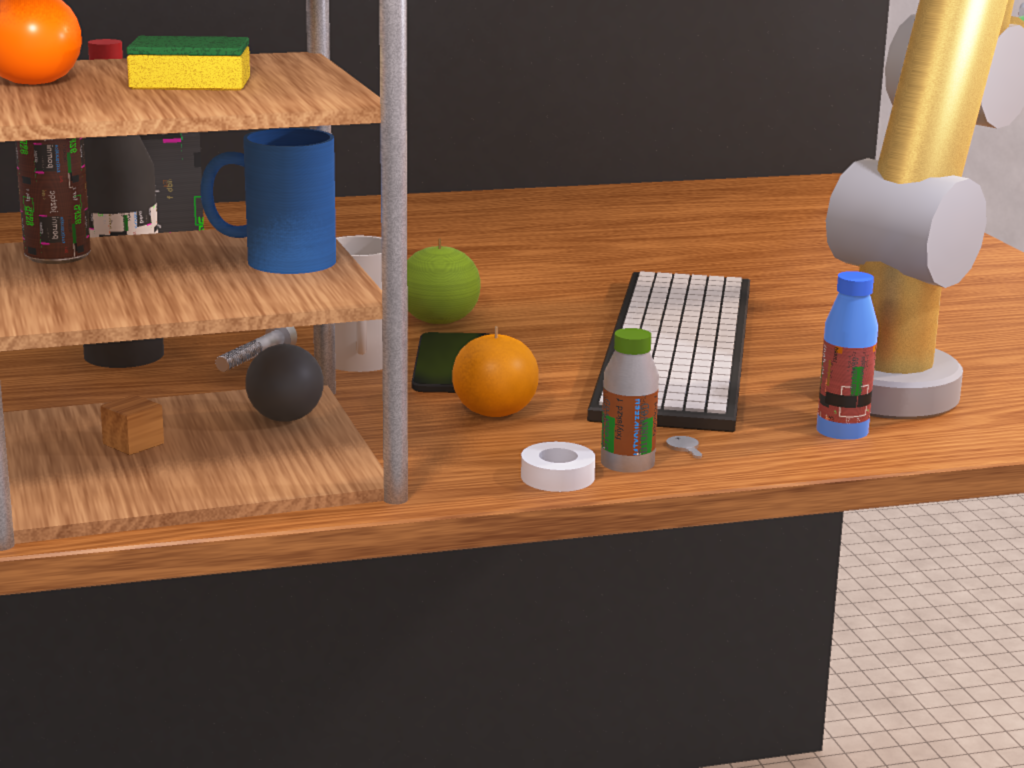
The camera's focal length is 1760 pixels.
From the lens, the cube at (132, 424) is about 1.4 m away.
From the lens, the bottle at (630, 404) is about 1.4 m away.
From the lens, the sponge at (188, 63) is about 1.3 m away.
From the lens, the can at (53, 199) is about 1.4 m away.
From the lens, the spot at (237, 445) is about 1.5 m away.
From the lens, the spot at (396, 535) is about 1.4 m away.
